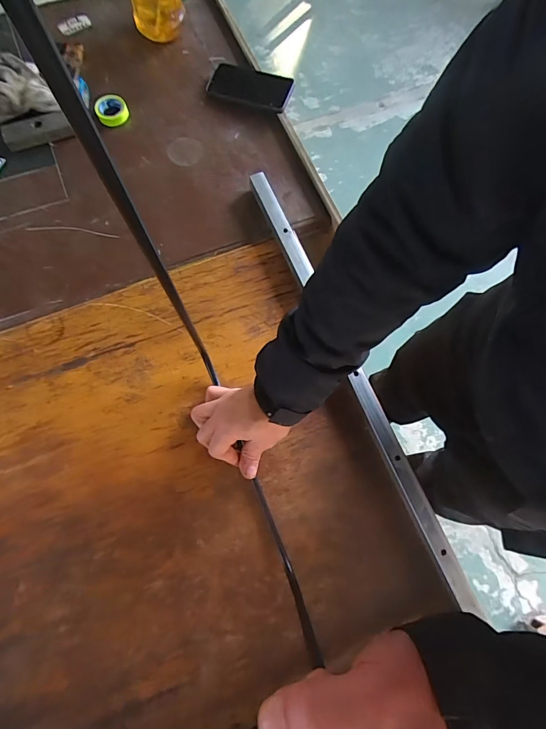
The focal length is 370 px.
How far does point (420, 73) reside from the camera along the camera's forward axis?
5.639 feet

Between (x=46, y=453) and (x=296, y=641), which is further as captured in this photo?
(x=46, y=453)

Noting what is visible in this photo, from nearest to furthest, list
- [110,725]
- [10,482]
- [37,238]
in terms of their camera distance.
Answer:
1. [110,725]
2. [10,482]
3. [37,238]

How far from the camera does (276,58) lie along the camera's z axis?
1.80m

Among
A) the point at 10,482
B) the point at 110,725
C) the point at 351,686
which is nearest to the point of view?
the point at 351,686

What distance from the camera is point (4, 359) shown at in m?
0.57

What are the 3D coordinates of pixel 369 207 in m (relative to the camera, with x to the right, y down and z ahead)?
(0.077, -0.125, 0.296)

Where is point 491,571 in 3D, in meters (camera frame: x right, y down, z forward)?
(0.701, 0.663, 1.193)

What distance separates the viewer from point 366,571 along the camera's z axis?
500 mm

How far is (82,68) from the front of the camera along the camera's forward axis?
75.7cm

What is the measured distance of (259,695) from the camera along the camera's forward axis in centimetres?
45.6

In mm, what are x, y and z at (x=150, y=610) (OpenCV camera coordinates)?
(-158, 317, 479)

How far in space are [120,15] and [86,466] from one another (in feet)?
3.12

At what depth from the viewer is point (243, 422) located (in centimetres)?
46.5

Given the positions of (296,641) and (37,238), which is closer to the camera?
(296,641)

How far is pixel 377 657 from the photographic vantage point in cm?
20.6

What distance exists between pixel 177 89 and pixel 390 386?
2.601 ft

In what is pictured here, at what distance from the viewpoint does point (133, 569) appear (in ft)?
1.61

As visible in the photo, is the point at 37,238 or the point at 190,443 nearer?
the point at 190,443

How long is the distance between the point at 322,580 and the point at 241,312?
0.40 metres

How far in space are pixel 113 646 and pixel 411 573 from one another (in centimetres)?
39.4

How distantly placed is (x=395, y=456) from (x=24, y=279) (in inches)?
25.38

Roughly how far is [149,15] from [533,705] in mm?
1157
